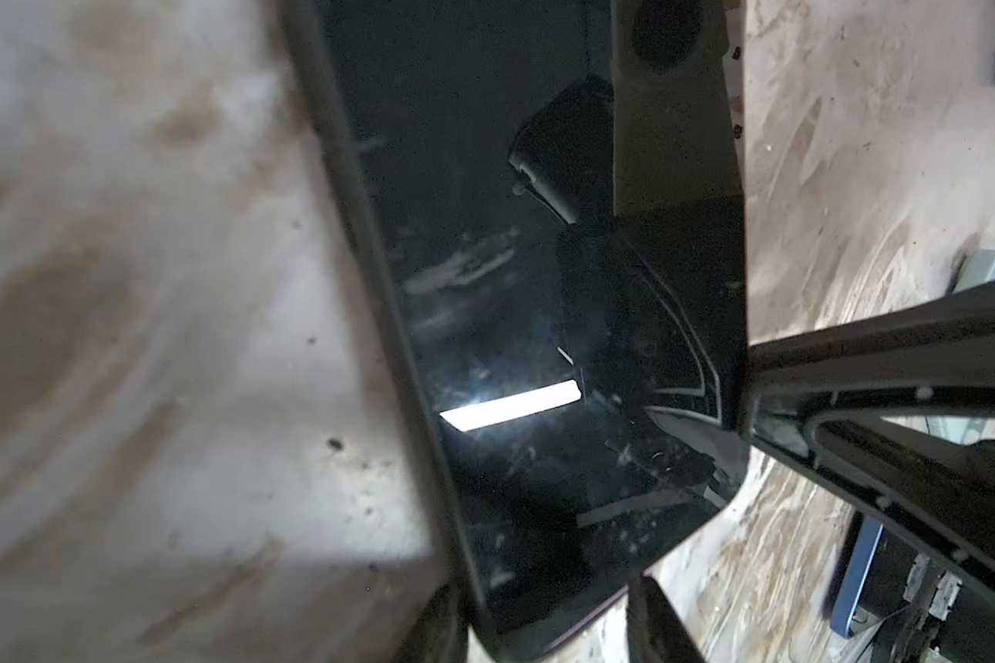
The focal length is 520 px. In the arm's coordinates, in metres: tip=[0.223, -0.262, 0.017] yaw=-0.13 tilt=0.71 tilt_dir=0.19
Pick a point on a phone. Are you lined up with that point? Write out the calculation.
Phone: at (505, 55)
Going straight down, the gripper lands at: (518, 596)
Error right in the image ≈ 0.000 m
Error up in the image ≈ 0.088 m
Image right, in the arm's axes = (cos(yaw), sin(yaw)) = (cos(-0.13), sin(-0.13)) = (0.992, -0.130)
Image up, in the arm's axes = (-sin(yaw), cos(yaw)) = (0.130, 0.992)
Move = error right × image right + error up × image up = 0.000 × (0.992, -0.130) + 0.088 × (0.130, 0.992) = (0.011, 0.087) m
Goal = tip + move = (0.223, -0.262) + (0.011, 0.087) = (0.234, -0.175) m
Distance to move = √(0.011² + 0.087²) = 0.088 m
Lined up (within 0.02 m)? 0.088 ≥ 0.02, so no
